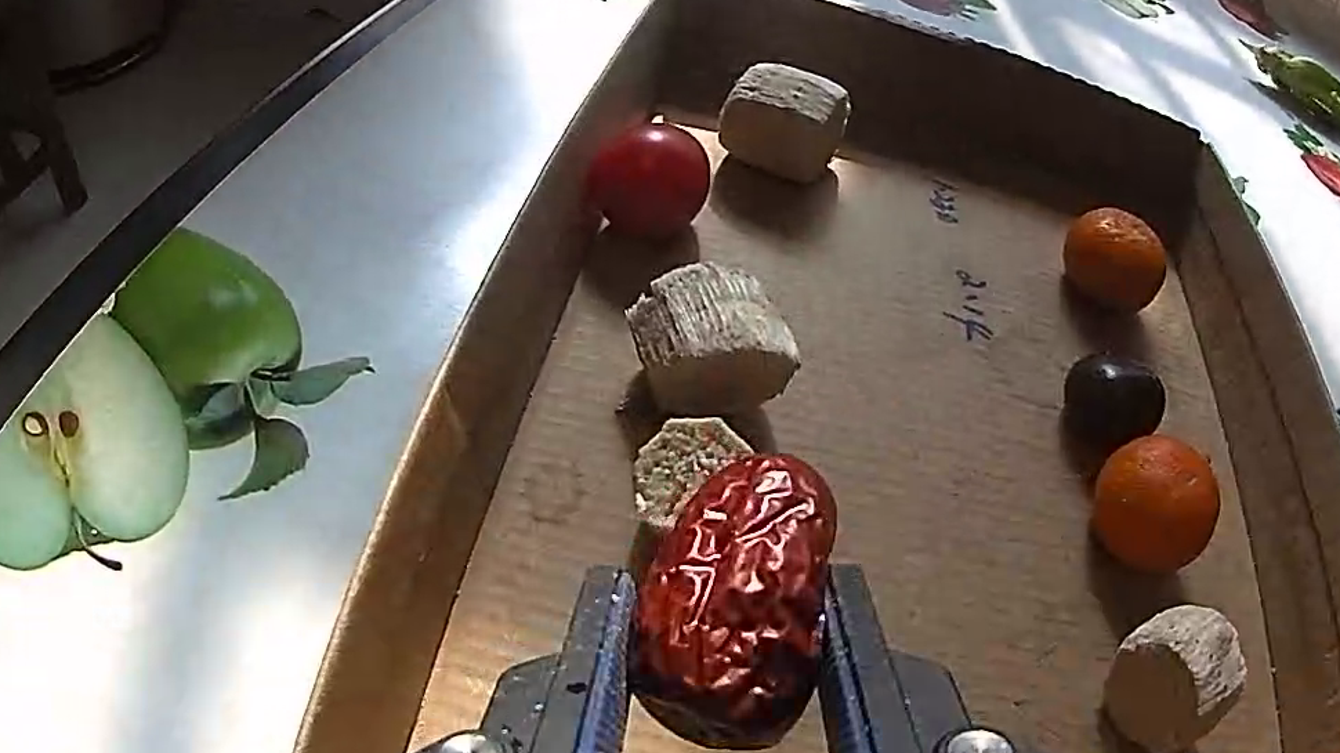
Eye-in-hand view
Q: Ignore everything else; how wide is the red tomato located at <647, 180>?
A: About 3 centimeters.
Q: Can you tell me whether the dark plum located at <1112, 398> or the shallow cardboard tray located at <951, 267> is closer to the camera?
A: The dark plum.
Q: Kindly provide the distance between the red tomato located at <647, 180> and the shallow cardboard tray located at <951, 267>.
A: About 9 centimeters.
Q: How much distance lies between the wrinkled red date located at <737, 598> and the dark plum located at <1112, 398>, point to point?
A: About 13 centimeters.
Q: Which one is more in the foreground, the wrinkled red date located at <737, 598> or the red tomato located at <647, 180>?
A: The wrinkled red date.
